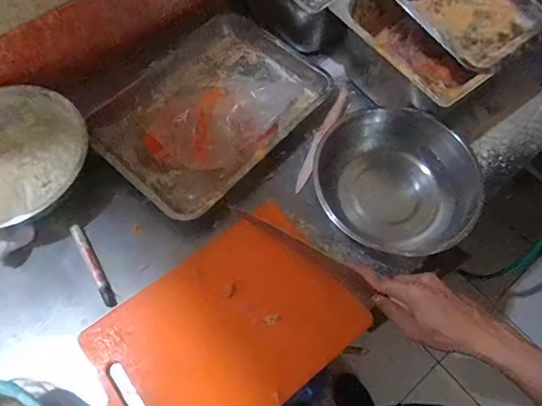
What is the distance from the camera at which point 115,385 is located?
0.557 meters

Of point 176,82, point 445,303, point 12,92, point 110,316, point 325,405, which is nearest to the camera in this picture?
point 445,303

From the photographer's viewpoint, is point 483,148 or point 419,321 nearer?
point 419,321

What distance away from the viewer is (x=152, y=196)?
63.5 centimetres

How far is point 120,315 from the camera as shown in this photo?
59.4 centimetres

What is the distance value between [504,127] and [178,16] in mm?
636

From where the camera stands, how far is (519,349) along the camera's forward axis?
432 millimetres

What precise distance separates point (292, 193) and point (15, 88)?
0.475 metres

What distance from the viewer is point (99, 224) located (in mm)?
664

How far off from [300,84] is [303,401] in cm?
53.1

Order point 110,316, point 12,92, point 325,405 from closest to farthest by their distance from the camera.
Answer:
point 325,405 → point 110,316 → point 12,92

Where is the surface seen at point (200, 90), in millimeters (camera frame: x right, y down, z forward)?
(-135, -214, 786)

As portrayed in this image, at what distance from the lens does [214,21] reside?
0.804 m

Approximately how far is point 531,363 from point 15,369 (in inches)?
25.13

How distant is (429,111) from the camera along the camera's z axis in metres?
0.658

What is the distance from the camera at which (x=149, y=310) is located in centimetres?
60.2

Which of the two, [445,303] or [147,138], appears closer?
[445,303]

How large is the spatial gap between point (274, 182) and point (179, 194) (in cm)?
16.0

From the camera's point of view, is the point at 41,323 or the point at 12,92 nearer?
the point at 41,323

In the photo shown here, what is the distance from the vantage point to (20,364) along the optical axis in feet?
1.874

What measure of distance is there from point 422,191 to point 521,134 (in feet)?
0.771

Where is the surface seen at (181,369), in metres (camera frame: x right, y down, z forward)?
(-0.125, 0.232, 0.574)

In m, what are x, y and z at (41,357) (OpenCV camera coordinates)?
(-0.319, 0.215, 0.574)
